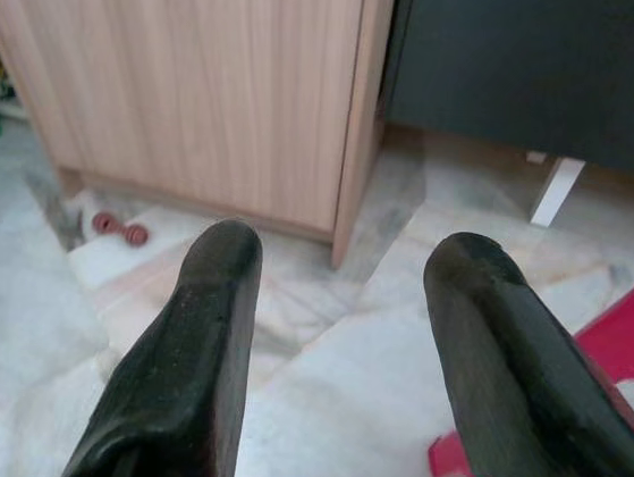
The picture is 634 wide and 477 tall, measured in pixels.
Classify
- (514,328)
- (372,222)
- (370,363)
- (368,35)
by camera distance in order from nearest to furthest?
(514,328) < (368,35) < (370,363) < (372,222)

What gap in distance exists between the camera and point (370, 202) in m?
0.94

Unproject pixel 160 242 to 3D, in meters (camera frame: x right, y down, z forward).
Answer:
(-0.283, 0.007, 0.829)

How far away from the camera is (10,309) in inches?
28.20

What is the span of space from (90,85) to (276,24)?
1.075ft

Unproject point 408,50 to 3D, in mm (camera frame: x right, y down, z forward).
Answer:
(137, -280, 685)

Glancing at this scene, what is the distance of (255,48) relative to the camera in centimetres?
57.5

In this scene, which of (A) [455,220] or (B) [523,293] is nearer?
(B) [523,293]

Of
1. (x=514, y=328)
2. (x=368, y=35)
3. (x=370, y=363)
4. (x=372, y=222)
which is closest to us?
(x=514, y=328)

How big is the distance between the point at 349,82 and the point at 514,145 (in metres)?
0.33

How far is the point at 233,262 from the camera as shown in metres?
0.09

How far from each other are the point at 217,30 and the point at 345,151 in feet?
0.75

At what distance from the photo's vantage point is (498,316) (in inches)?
2.84

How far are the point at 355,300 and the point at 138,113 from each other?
1.493 ft

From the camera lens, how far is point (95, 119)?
2.406ft

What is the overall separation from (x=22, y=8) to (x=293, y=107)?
400 millimetres

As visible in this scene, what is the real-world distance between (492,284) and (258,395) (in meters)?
0.62

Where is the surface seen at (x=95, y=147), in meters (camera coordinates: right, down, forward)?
(-0.377, -0.156, 0.777)

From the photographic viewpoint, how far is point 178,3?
1.841ft

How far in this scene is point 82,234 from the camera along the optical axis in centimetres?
83.0

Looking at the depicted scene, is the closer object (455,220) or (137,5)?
(137,5)

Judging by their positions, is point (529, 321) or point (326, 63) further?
point (326, 63)

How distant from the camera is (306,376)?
2.209 feet
